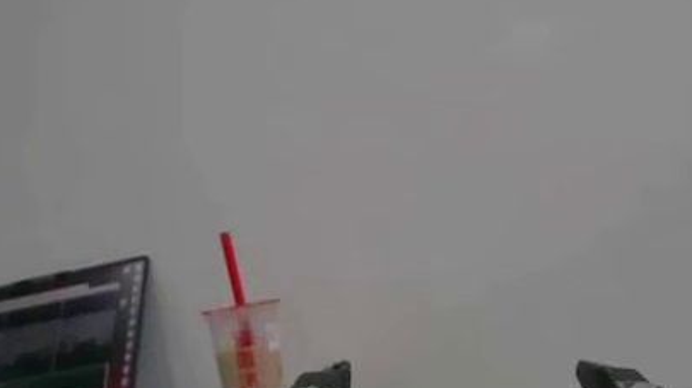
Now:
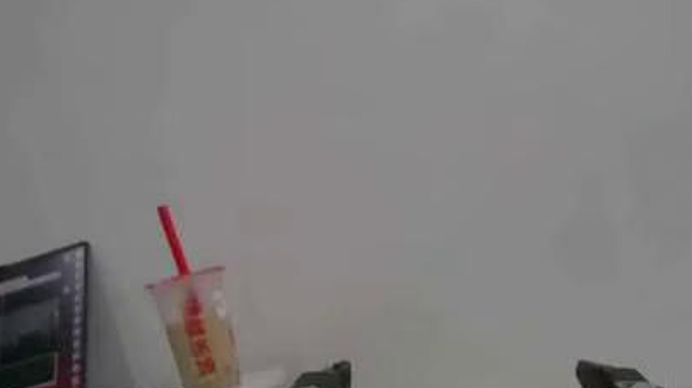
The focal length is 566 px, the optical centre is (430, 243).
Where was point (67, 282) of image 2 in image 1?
[124, 295]
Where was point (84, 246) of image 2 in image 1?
[144, 261]
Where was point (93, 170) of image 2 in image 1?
[161, 187]
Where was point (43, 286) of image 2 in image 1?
[102, 296]
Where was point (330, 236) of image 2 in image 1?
[386, 276]
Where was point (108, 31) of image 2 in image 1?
[190, 55]
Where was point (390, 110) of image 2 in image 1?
[458, 155]
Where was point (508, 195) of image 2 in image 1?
[572, 252]
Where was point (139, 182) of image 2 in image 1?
[203, 203]
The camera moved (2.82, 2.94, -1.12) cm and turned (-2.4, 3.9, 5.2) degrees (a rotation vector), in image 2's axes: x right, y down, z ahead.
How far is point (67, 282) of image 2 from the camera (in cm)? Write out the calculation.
Match in image 1: (124, 295)
Lens distortion: small
With the camera's turn undone = (124, 295) rotated by (2.4, -3.9, -5.2) degrees = (79, 303)
Parallax in y = 303 − 282 = 21 px
Pixels from centre = 303 − 243 = 60 px
Depth = (focal length × move down − pixels from centre × move ahead) ÷ parallax = (566 × 2.94 − 60 × (-1.12)) ÷ 21 = (1664.04 − (-67.2)) ÷ 21 = 1731.24 ÷ 21 = 82.4 cm
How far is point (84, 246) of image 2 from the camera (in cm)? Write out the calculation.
Match in image 1: (144, 261)
Lens distortion: small
With the camera's turn undone = (144, 261) rotated by (2.4, -3.9, -5.2) degrees = (96, 266)
Parallax in y = 266 − 246 = 20 px
Pixels from centre = 266 − 243 = 23 px
Depth = (focal length × move down − pixels from centre × move ahead) ÷ parallax = (566 × 2.94 − 23 × (-1.12)) ÷ 20 = (1664.04 − (-25.76)) ÷ 20 = 1689.8 ÷ 20 = 84.5 cm
